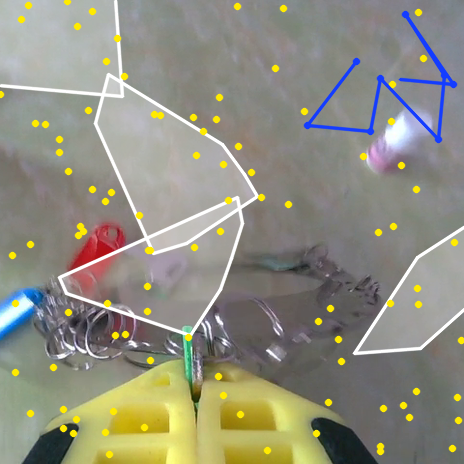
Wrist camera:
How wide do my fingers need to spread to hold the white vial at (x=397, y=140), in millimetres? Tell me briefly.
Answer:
To grasp the white vial at (x=397, y=140), the gripper must open about 31 mm.
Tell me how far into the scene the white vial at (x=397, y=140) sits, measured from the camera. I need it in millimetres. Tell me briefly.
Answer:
Looking through the camera, the white vial at (x=397, y=140) is about 302 mm away.
